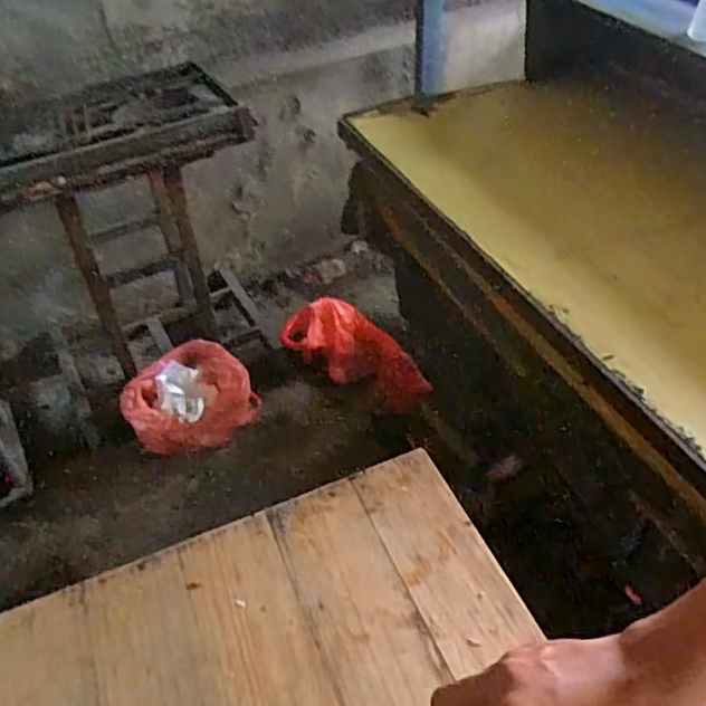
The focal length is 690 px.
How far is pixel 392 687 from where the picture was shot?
1.736ft

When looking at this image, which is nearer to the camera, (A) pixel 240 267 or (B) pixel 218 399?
(B) pixel 218 399

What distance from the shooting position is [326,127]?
75.86 inches

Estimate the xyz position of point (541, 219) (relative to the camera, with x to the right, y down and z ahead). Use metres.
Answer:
(0.383, -0.271, 1.393)

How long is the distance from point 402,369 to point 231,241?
26.60 inches

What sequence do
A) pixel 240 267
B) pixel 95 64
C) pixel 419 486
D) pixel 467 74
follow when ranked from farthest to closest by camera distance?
pixel 467 74 > pixel 240 267 > pixel 95 64 > pixel 419 486

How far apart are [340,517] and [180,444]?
1.06 m

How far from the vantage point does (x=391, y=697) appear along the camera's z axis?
1.721ft

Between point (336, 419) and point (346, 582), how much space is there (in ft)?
3.69

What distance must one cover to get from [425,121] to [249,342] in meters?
0.75

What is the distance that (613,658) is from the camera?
410mm

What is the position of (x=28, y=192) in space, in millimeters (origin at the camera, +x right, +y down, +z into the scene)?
(-642, -317, 1355)

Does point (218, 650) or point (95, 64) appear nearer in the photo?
point (218, 650)

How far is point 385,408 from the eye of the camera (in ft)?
5.69

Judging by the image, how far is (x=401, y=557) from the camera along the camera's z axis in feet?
2.00

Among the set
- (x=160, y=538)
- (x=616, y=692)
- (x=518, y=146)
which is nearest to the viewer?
(x=616, y=692)

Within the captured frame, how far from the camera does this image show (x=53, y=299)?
5.720 feet

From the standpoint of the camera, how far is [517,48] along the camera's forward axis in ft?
7.79

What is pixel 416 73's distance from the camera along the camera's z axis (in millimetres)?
2067

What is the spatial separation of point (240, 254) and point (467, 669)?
1664 mm

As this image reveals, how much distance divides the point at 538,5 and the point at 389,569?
3.857ft

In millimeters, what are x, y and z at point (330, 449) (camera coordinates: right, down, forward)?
(-57, 242, 1713)

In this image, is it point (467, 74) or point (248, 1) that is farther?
point (467, 74)
